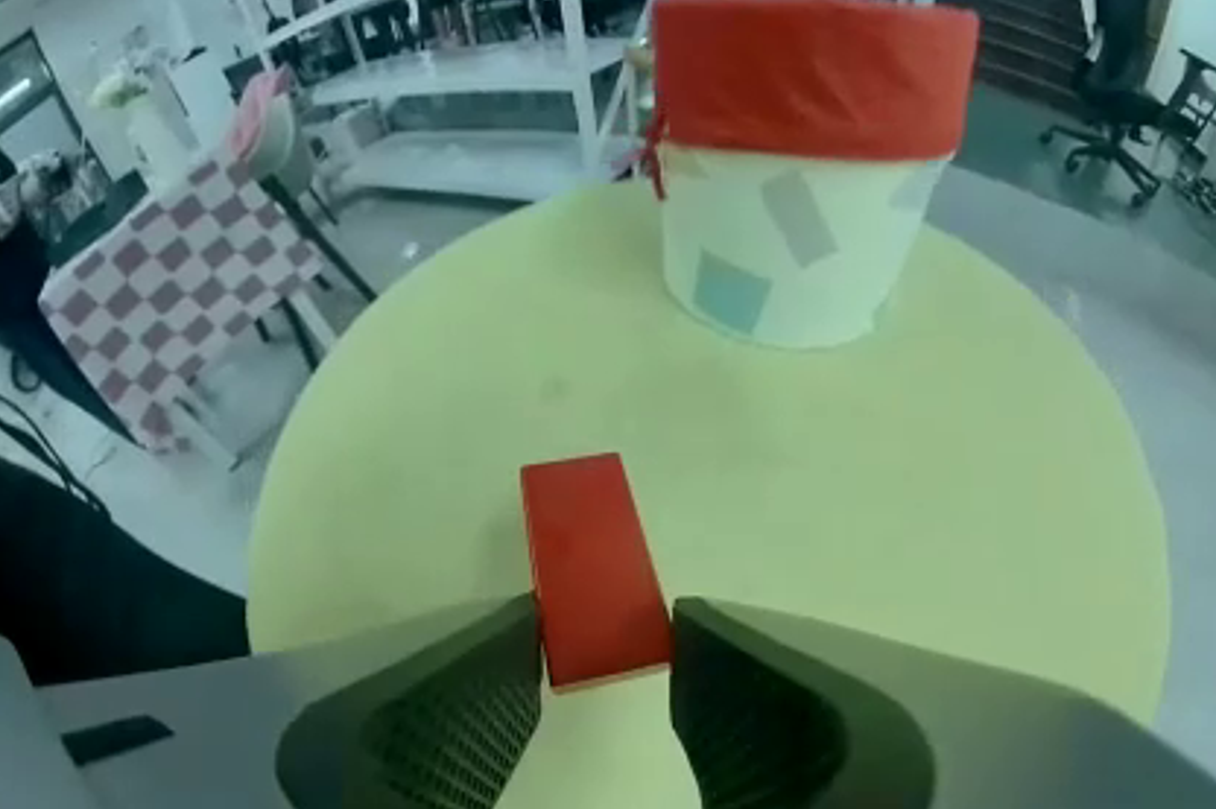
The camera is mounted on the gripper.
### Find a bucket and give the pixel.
814,150

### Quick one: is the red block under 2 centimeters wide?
No

